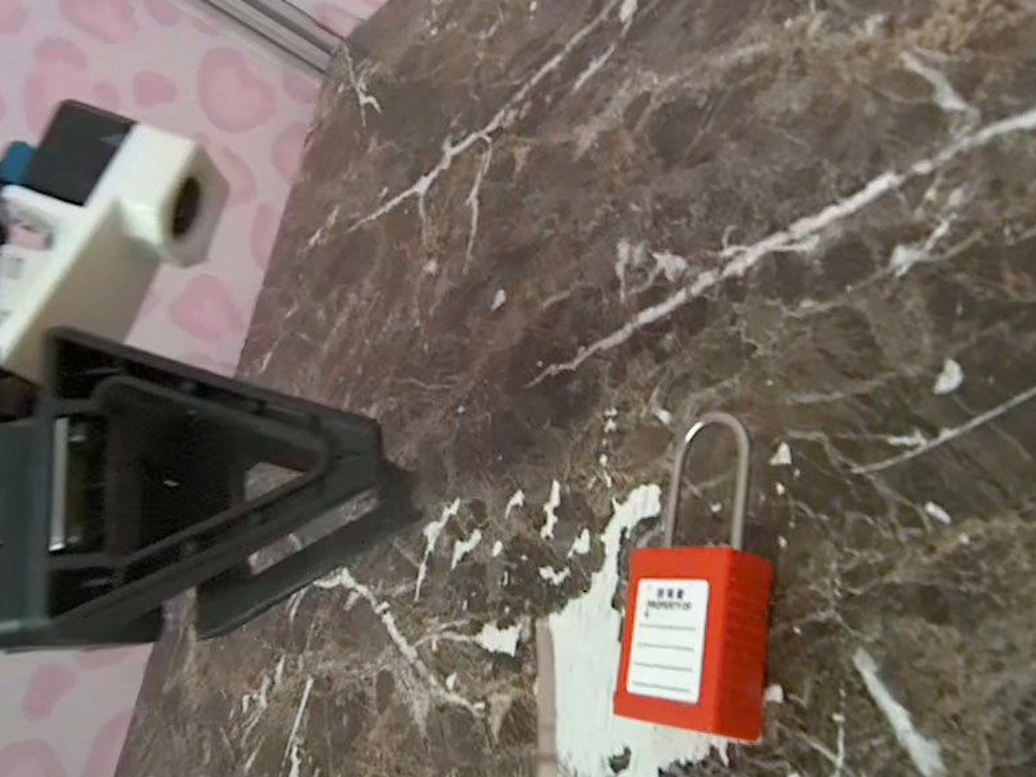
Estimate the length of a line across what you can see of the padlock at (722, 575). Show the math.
Physical size ≈ 4.2 cm
Opposite edges: (629, 566), (773, 581)
Size in the image = sqrt((773 - 629)^2 + (581 - 566)^2) = 145 px
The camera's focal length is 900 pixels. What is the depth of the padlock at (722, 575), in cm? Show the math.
Distance = focal length * physical size / size in the image = 900 * 4.2 / 145 = 26.1 cm
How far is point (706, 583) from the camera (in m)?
0.243
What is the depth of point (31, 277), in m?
0.251
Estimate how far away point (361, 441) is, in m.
0.218
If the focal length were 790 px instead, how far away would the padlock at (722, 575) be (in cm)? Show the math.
Distance = focal length * physical size / size in the image = 790 * 4.2 / 145 = 22.9 cm
